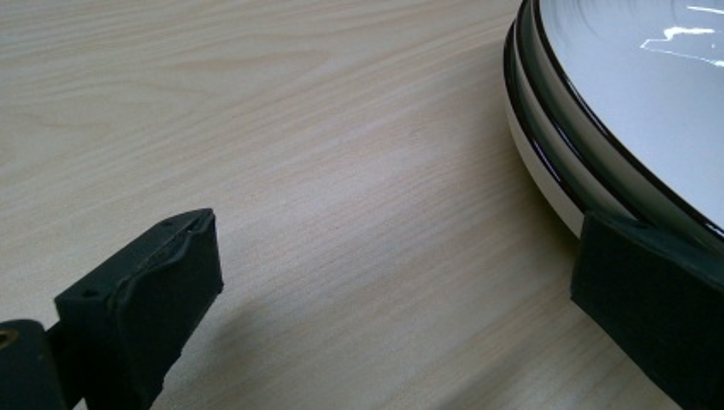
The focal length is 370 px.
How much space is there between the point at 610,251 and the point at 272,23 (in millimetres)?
174

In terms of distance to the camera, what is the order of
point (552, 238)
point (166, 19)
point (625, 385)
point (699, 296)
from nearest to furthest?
point (699, 296) → point (625, 385) → point (552, 238) → point (166, 19)

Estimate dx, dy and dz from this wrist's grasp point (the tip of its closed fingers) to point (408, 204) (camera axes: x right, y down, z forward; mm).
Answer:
(7, -8, 18)

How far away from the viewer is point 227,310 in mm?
107

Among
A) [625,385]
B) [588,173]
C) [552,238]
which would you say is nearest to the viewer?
[588,173]

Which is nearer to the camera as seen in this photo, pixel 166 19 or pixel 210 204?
pixel 210 204

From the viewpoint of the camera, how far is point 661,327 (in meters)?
0.069

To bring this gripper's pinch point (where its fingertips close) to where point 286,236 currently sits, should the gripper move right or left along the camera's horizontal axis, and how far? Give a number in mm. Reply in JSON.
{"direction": "left", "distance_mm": 34}

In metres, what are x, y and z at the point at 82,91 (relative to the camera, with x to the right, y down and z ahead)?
(-0.112, -0.046, 0.147)

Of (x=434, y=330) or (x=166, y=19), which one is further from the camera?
(x=166, y=19)

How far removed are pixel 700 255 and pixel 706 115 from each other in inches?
4.80

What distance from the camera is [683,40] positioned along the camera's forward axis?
16.7 cm

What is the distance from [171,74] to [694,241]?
18.0 centimetres

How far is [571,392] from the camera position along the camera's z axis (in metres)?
0.102

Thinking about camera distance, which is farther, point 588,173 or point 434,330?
point 434,330

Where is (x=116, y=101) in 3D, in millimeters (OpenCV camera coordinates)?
(-97, -41, 146)

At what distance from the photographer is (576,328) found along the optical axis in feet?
0.368

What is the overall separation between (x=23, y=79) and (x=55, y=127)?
0.033 m

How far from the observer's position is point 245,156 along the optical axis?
137 mm

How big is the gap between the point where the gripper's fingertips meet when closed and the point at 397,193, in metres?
0.023

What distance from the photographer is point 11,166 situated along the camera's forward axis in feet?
0.413

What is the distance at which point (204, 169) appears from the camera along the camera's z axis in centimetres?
13.2

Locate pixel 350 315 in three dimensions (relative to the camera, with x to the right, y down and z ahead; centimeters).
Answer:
(-0.3, 3.2, 10.9)

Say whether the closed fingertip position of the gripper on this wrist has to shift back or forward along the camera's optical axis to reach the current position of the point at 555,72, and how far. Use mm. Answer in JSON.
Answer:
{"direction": "back", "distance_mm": 20}

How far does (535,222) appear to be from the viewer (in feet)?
0.433

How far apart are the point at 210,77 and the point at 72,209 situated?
74mm

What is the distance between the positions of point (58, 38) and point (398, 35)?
0.509 ft
